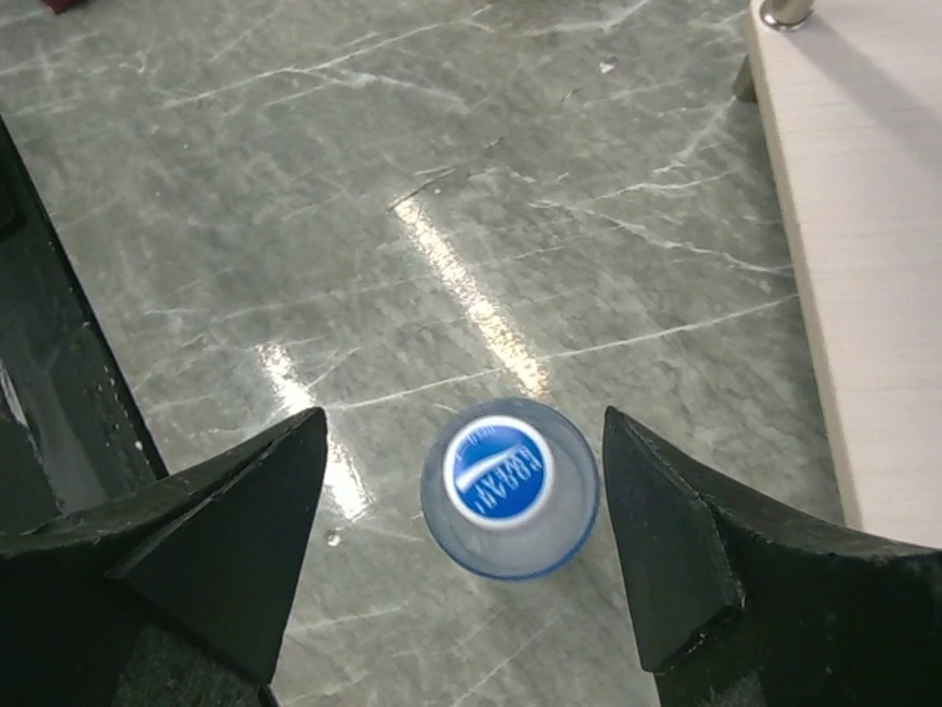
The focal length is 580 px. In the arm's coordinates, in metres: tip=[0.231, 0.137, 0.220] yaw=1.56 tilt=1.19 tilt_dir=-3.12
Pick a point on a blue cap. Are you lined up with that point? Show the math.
Blue cap: at (498, 464)
Where the gripper would land if lowered vertically: (464, 427)
Offset right in the image ≈ 0.009 m
Offset up in the image ≈ -0.010 m
Image right, in the arm's axes = (cos(yaw), sin(yaw)) = (cos(1.56), sin(1.56)) = (0.011, 1.000)
Image up, in the arm's axes = (-sin(yaw), cos(yaw)) = (-1.000, 0.011)
Move = offset right × image right + offset up × image up = 0.009 × (0.011, 1.000) + (-0.010) × (-1.000, 0.011) = (0.010, 0.009) m
Goal = tip + move = (0.231, 0.137) + (0.010, 0.009) = (0.241, 0.146) m
Distance to move = √(0.010² + 0.009²) = 0.013 m
Lined up (within 0.02 m)? 0.013 < 0.02, so yes
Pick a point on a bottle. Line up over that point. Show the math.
Bottle: at (511, 492)
Where the gripper would land if lowered vertically: (464, 427)
Offset right in the image ≈ 0.012 m
Offset up in the image ≈ -0.017 m
Image right, in the arm's axes = (cos(yaw), sin(yaw)) = (cos(1.56), sin(1.56)) = (0.011, 1.000)
Image up, in the arm's axes = (-sin(yaw), cos(yaw)) = (-1.000, 0.011)
Move = offset right × image right + offset up × image up = 0.012 × (0.011, 1.000) + (-0.017) × (-1.000, 0.011) = (0.017, 0.012) m
Goal = tip + move = (0.231, 0.137) + (0.017, 0.012) = (0.248, 0.149) m
Distance to move = √(0.017² + 0.012²) = 0.021 m
Already lined up (within 0.02 m)? 0.021 ≥ 0.02, so no
